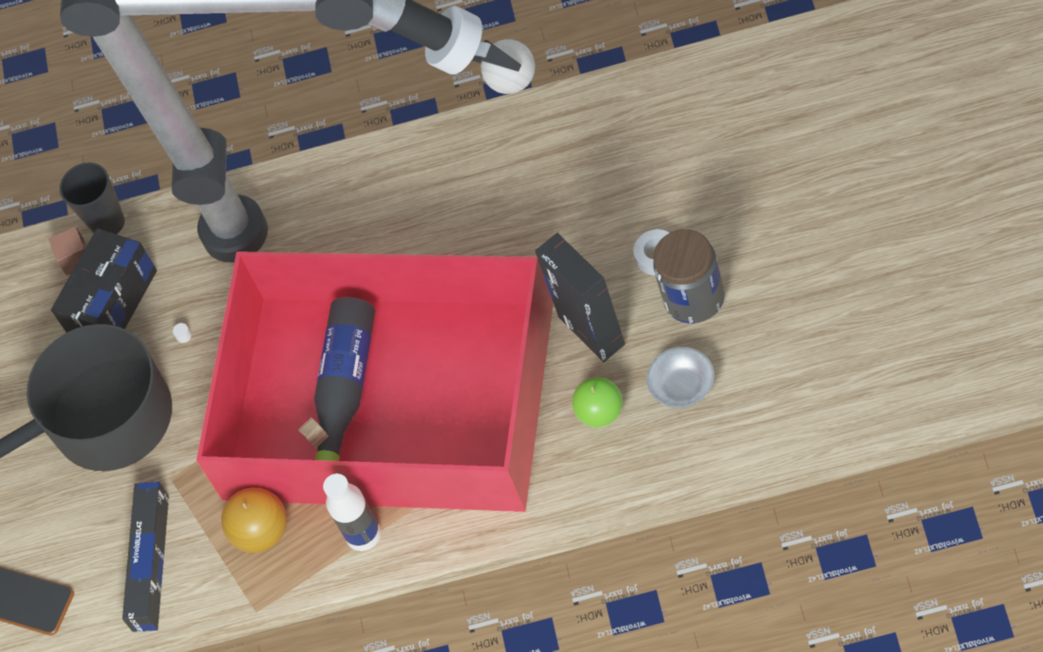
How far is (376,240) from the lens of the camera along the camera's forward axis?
146.88 inches

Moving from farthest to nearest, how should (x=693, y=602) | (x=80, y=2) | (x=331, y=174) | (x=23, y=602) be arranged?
(x=693, y=602) → (x=331, y=174) → (x=23, y=602) → (x=80, y=2)

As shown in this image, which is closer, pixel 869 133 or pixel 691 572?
pixel 869 133

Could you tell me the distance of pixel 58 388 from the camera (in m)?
3.688

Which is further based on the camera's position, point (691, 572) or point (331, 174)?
point (691, 572)

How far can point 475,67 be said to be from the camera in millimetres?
4902

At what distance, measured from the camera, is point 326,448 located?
11.608ft

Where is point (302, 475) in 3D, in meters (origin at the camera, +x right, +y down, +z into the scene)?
(-0.274, 0.187, 3.482)

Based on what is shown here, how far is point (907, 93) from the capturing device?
368.9 centimetres

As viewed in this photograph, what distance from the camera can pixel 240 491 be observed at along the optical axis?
3510 mm

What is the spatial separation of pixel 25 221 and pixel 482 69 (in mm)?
1716

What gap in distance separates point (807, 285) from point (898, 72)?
34.1 centimetres

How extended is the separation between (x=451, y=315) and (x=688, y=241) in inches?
13.66

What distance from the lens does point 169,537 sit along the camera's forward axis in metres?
3.573

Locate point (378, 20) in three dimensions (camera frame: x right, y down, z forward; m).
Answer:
(-0.171, -0.364, 3.322)

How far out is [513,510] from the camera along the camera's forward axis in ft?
11.476

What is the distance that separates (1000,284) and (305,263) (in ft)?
2.922
